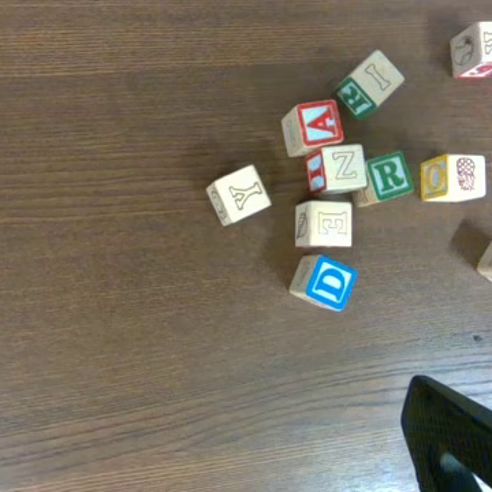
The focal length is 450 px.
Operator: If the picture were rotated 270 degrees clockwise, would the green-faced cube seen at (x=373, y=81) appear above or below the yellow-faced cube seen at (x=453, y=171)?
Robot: below
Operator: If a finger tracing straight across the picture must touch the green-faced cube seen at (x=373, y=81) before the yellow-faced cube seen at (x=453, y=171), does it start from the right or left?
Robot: left
